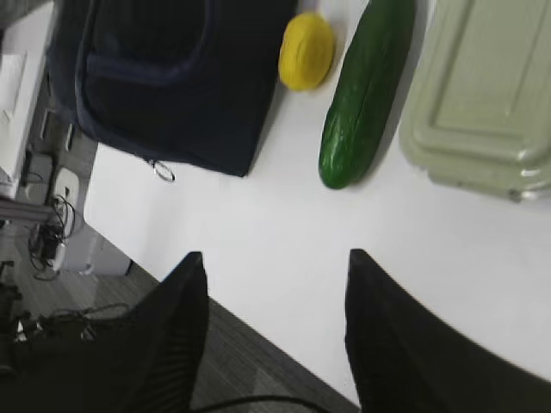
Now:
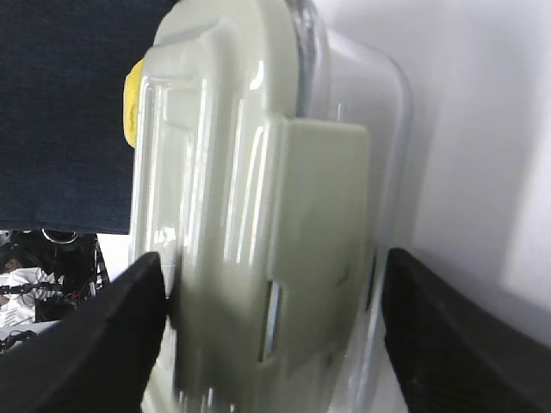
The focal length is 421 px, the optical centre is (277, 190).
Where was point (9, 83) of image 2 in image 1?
[220, 26]
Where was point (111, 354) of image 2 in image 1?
on the gripper
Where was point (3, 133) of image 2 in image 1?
[206, 62]
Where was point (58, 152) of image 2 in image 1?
[228, 90]
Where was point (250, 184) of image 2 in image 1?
out of view
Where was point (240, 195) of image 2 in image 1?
out of view
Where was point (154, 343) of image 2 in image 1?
on the gripper
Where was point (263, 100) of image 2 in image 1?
out of view
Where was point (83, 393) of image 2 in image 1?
on the gripper
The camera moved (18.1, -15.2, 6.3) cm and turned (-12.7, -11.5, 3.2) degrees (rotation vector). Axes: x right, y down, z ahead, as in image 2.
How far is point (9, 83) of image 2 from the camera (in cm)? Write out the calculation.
In image 1: (220, 26)
Lens distortion: small
Without the rotation = (220, 26) rotated by (12.7, 11.5, -3.2) degrees = (291, -90)
Shift in x = 291 − 9 = 282 px
Pixels from centre = 291 − 277 = 14 px
Depth = (focal length × move right − pixels from centre × move ahead) / shift = (421 × 18.1 − 14 × 6.3) / 282 = (7620.1 − 88.2) / 282 = 7531.9 / 282 = 26.7 cm
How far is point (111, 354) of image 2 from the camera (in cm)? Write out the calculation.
In image 1: it moves with the camera, so can't triangulate
Depth ≈ 8.5 cm
